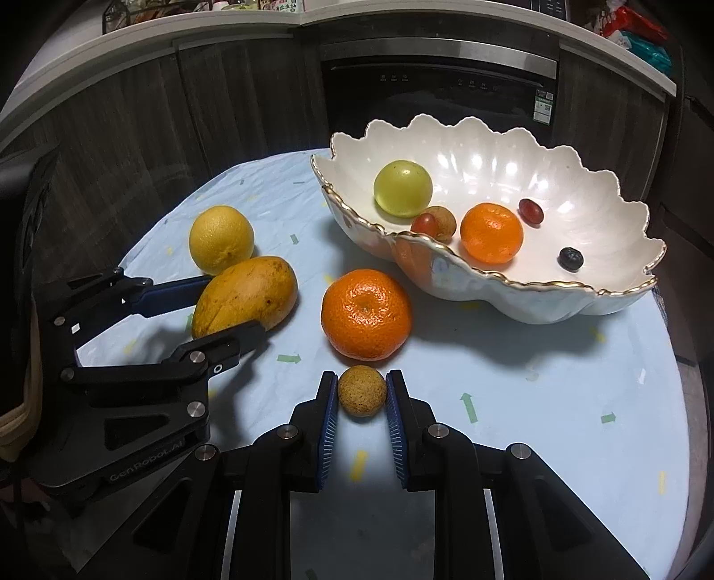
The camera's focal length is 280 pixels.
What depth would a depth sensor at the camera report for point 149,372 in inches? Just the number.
3.2
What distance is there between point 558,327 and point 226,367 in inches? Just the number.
7.6
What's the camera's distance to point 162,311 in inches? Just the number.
5.2
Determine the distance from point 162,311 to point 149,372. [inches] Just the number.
2.6
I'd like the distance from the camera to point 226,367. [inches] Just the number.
4.6
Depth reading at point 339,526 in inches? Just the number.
3.6
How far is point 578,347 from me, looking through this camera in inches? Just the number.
5.2
